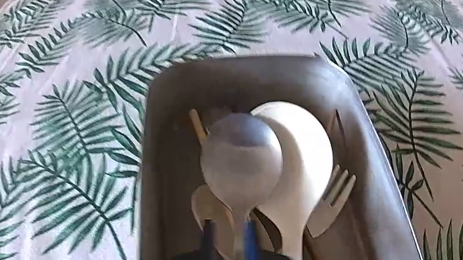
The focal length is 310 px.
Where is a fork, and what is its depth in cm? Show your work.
Pixel: (341, 181)
Edges: (314, 237), (347, 170)
Apparent size = √((347 − 314)² + (237 − 170)²) = 75 px
Actual size ≈ 4.5 cm
Distance = focal length × actual size ÷ apparent size = 310 × 4.5 ÷ 75 = 18.6 cm
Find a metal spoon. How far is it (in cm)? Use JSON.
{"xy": [241, 154], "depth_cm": 16.3}
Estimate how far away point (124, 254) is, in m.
0.169
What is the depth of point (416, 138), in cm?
22.1
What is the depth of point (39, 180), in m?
0.196
